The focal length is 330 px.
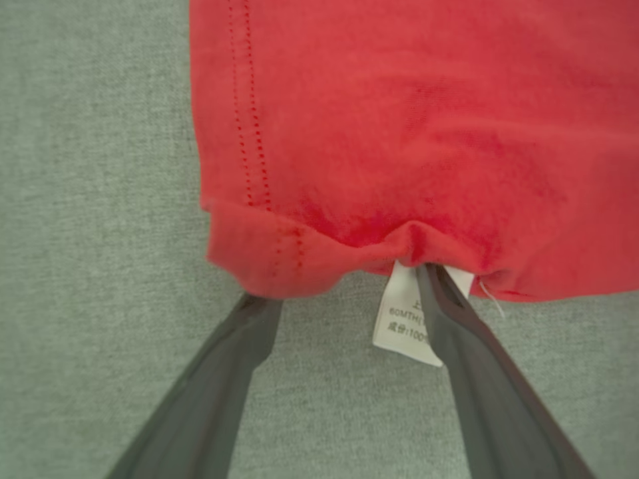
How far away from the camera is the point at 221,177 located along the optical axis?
0.10 metres

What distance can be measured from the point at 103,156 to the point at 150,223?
0.03 m

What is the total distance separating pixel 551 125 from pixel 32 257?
164 millimetres

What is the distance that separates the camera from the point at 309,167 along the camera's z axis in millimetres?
94

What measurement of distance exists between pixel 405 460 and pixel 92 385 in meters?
0.10

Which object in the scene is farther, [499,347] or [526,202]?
[526,202]

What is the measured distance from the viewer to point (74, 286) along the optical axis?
103 mm

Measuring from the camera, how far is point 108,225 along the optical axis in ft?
0.33

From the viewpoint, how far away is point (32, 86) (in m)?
0.10

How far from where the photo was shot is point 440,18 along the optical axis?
0.09 metres

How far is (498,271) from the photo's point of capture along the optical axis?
0.301ft

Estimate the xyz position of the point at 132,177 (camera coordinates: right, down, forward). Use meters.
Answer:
(-0.056, -0.019, 0.101)

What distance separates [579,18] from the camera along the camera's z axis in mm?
92

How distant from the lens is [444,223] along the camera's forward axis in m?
0.09

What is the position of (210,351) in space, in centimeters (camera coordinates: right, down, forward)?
(-2.3, 2.4, 7.1)

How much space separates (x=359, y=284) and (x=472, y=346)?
1.48 inches

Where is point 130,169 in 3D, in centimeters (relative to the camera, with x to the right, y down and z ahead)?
(-5.7, -2.1, 10.1)

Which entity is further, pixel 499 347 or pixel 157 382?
pixel 157 382

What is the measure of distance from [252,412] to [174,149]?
0.08m

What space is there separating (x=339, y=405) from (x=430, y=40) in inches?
4.57

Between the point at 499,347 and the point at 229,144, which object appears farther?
the point at 229,144
